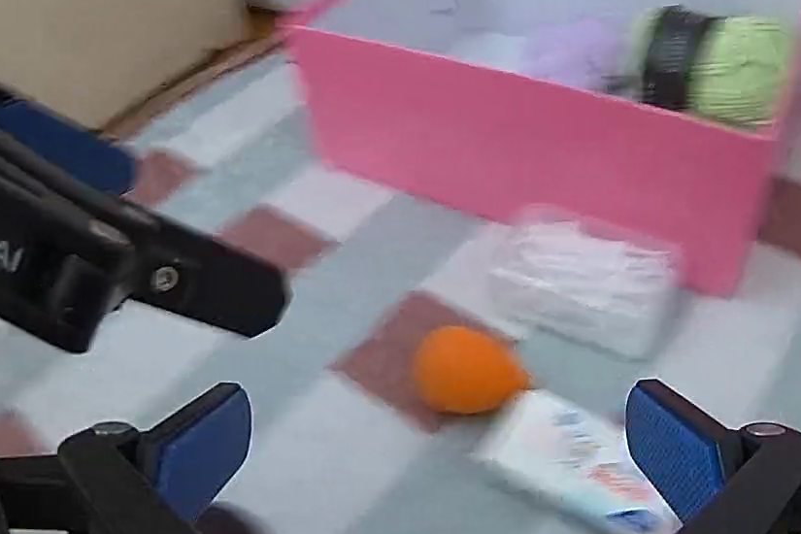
Query: The purple plush is the goal; which way does the orange ball move relative to the camera: farther or closer?
Result: Farther
Query: Which way along the image's horizontal axis does the purple plush need to go to meet the pink box seen at (410, 98)? Reply with left or right.
Result: Left
Query: Does the orange ball come in narrower than 6cm?
Result: Yes
Query: To reach the orange ball in this image, which way should the pink box seen at (410, 98) go vertically?
Result: Down
Query: In image coordinates, must the orange ball move up or down to reach the purple plush?
Result: Up
